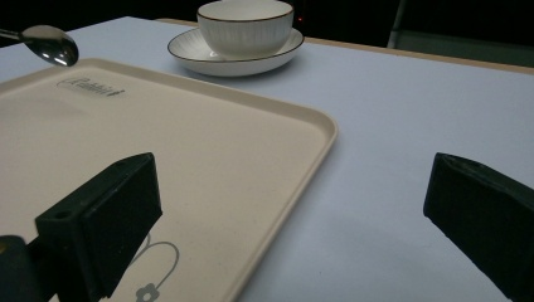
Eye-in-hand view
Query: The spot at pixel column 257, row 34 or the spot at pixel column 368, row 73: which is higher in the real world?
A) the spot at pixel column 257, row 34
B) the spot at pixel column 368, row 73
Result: A
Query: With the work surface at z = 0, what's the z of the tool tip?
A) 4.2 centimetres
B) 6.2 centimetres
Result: B
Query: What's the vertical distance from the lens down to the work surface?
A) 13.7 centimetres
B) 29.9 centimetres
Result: A
